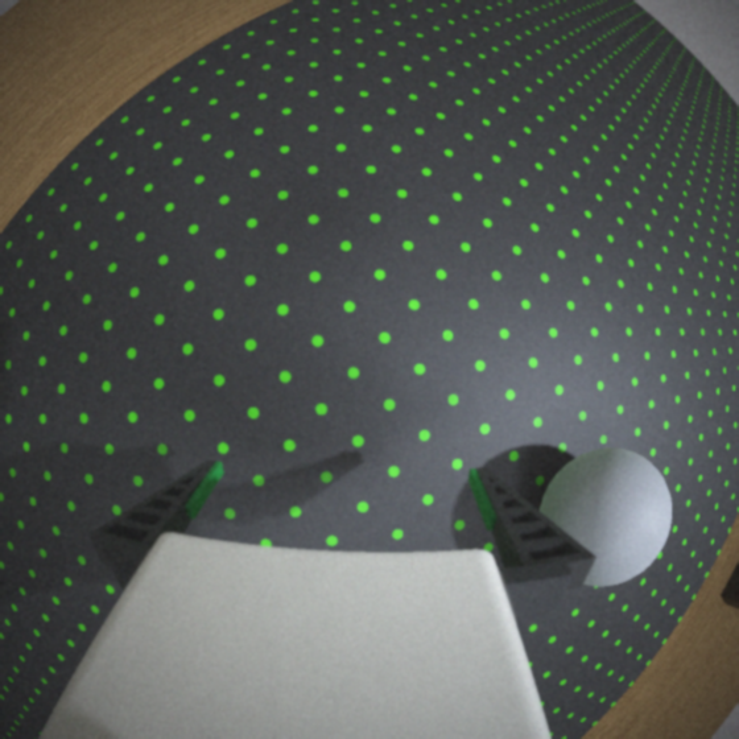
1. Please report the distance between the lens and pixel 623,133. (Unit: cm) Digits only.
21.7
2. ok so the ball at 611,511 and pixel 293,484, which one is further away from the camera in this shot
pixel 293,484
3. Which one is farther, camera-wise: pixel 704,160 or pixel 193,449?
pixel 704,160
4. Estimate the distance from the camera to pixel 465,455. (Unit: cm) Digits only.
17.3
